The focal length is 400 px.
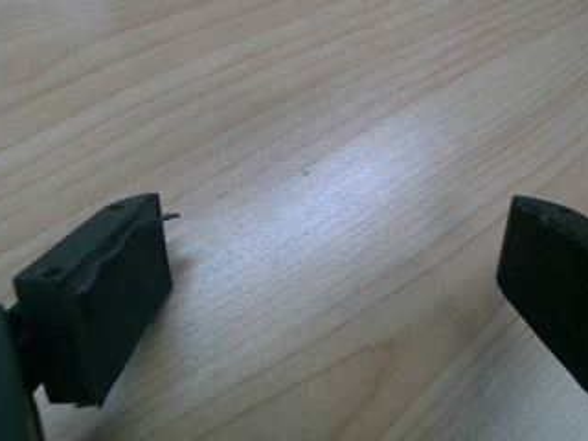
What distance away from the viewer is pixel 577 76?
154 mm

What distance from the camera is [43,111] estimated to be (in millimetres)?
120

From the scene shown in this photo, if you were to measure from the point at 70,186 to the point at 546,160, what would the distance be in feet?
0.492

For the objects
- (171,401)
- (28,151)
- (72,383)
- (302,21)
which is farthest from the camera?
(302,21)

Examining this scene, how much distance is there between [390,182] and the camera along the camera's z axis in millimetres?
122

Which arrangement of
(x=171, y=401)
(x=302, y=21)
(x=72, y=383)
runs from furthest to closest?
(x=302, y=21), (x=171, y=401), (x=72, y=383)

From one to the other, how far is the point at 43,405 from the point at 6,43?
111 millimetres

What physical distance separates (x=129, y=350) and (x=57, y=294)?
2.2 centimetres

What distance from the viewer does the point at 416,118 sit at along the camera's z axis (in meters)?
0.134

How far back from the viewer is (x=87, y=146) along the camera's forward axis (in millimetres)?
116

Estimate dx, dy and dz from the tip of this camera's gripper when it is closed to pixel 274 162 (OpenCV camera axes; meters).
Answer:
(-0.020, -0.019, 0.010)

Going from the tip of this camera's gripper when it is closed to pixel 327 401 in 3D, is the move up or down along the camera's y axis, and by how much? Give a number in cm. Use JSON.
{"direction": "down", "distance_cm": 4.1}

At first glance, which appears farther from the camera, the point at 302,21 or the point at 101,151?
the point at 302,21

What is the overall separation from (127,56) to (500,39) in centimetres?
14.2

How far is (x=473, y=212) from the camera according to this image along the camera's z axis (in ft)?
0.398

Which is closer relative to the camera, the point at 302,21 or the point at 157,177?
the point at 157,177

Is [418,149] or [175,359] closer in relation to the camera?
[175,359]

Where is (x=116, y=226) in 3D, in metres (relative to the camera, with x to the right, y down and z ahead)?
(-0.033, 0.001, 0.076)

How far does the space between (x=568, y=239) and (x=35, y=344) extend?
0.310ft

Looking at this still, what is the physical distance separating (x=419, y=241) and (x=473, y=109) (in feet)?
0.192

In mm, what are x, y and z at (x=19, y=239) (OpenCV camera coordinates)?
(-69, 5, 103)

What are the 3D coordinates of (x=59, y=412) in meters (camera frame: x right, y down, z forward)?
(-0.049, 0.041, 0.085)

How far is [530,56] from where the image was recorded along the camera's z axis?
155mm

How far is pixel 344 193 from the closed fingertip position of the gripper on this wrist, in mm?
13

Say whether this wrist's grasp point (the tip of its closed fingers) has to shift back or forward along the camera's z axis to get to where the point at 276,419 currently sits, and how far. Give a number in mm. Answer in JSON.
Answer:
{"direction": "back", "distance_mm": 19}

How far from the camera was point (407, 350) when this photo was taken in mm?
101

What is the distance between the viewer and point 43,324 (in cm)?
6.4
